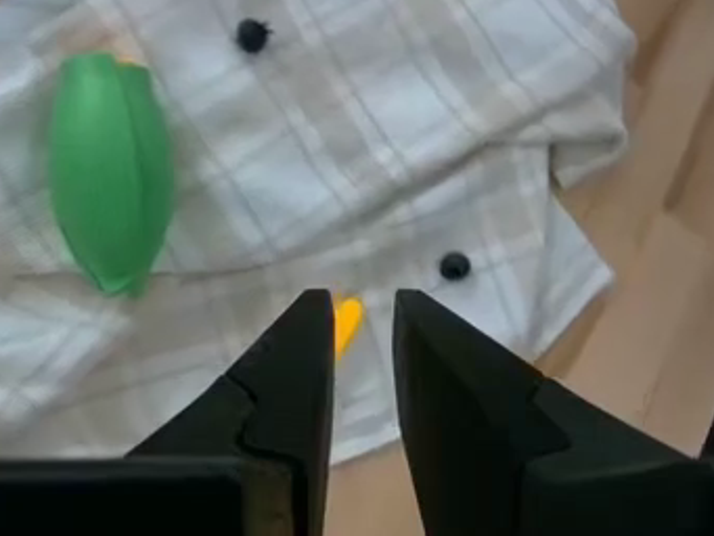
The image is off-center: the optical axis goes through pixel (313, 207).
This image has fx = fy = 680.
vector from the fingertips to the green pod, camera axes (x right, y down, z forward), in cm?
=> -8.2, -4.0, 13.2
